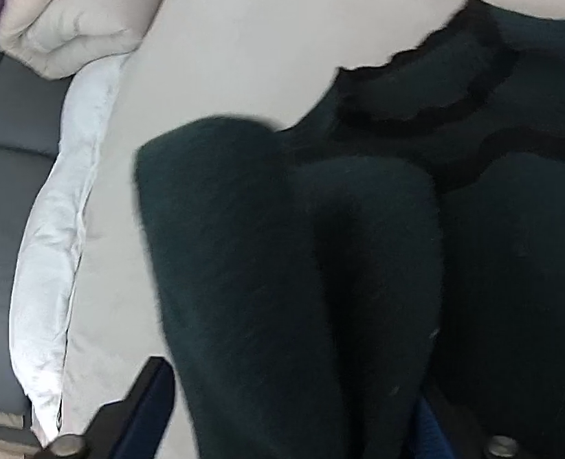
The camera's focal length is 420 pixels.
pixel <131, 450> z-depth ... 7.5 cm
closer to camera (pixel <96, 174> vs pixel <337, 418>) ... Pixel <337, 418>
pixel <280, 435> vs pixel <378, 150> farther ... Pixel <378, 150>
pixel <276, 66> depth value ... 32.0 cm
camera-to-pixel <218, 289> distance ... 8.7 cm
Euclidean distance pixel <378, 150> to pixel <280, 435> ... 13.1 cm
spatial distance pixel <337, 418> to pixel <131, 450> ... 4.7 cm
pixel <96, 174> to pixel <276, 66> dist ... 75.1 cm
